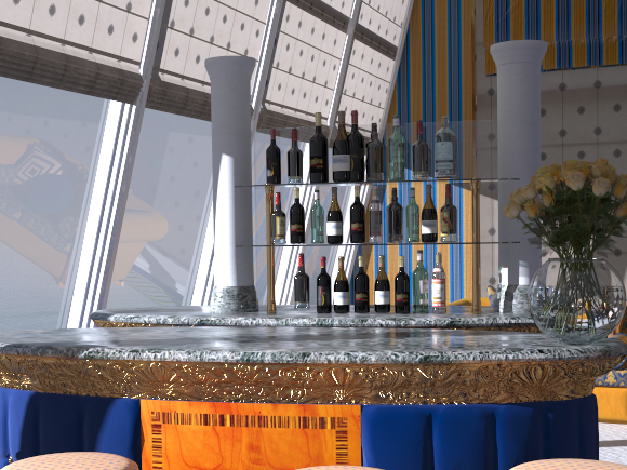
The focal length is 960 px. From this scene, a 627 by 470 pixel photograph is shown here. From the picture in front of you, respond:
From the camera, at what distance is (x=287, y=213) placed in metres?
4.26

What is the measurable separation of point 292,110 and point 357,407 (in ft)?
16.0

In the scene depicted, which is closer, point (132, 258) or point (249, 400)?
point (249, 400)

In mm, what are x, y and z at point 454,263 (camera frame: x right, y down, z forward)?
(603, 121, 4126)

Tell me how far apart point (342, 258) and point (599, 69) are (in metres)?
5.64

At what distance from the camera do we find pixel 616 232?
2.88 meters

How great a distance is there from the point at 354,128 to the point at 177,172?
994 inches

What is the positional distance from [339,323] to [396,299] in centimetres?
31

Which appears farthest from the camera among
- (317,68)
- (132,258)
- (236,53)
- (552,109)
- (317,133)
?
(132,258)

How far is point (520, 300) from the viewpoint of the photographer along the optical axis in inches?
158

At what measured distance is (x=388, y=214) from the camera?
4.49 meters

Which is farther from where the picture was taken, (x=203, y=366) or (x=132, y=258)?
(x=132, y=258)

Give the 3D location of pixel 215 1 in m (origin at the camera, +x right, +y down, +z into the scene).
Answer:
(-0.61, -1.45, 6.00)

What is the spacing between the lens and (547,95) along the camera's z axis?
357 inches

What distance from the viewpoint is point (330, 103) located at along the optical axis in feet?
26.8

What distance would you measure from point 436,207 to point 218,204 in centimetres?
96

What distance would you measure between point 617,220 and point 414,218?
1193 mm

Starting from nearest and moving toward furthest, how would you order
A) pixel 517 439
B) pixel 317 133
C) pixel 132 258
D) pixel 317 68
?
pixel 517 439, pixel 317 133, pixel 317 68, pixel 132 258

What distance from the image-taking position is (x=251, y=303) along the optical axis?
14.0 ft

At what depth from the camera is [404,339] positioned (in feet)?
10.1

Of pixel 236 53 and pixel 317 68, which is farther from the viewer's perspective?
pixel 317 68

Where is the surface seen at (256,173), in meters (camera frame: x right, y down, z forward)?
(-0.25, -0.27, 4.28)

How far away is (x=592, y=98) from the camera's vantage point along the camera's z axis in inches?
351
